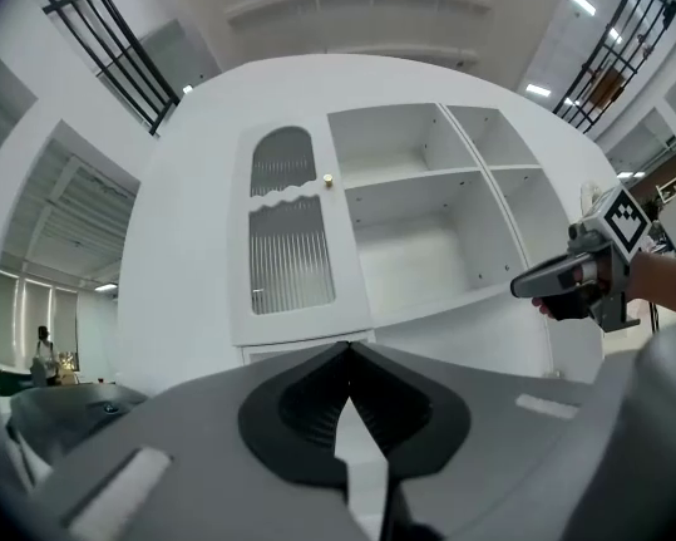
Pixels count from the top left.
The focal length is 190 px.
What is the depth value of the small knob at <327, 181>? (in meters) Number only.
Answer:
0.397
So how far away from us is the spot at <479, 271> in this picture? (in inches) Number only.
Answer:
20.4
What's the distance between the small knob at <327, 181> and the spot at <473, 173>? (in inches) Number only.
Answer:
15.7
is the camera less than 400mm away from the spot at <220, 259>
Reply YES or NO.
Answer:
NO
